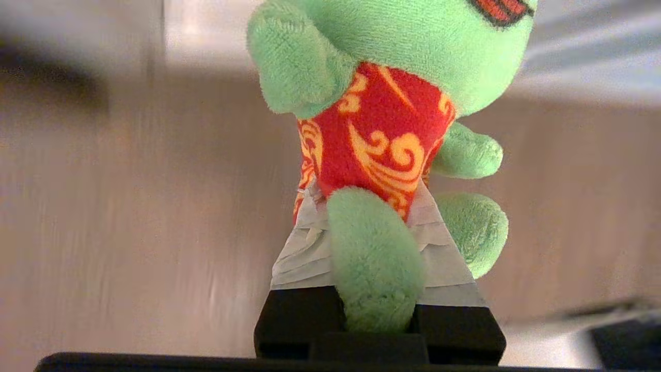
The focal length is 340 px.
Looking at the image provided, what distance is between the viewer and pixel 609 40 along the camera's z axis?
2.105 ft

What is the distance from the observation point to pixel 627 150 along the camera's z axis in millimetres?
1183

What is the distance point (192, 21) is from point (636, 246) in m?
1.564

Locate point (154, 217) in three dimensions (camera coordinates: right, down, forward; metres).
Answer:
(-0.384, 0.056, 0.709)

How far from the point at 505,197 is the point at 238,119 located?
31.75 inches

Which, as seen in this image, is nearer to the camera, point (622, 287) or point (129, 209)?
point (129, 209)

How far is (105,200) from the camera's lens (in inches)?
26.52

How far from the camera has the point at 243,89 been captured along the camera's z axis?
0.730 metres

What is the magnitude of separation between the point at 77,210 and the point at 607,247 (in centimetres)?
156.4

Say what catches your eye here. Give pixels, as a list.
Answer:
- green frog (382, 139)

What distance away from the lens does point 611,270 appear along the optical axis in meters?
1.151

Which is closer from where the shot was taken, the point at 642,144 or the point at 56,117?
the point at 56,117

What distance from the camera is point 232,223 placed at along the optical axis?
76.5 cm

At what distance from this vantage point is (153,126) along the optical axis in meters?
0.683

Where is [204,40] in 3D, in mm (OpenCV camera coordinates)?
(-247, -289, 629)

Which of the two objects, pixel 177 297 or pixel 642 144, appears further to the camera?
pixel 642 144

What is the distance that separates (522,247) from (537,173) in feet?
0.790

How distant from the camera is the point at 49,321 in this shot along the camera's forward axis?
2.215ft
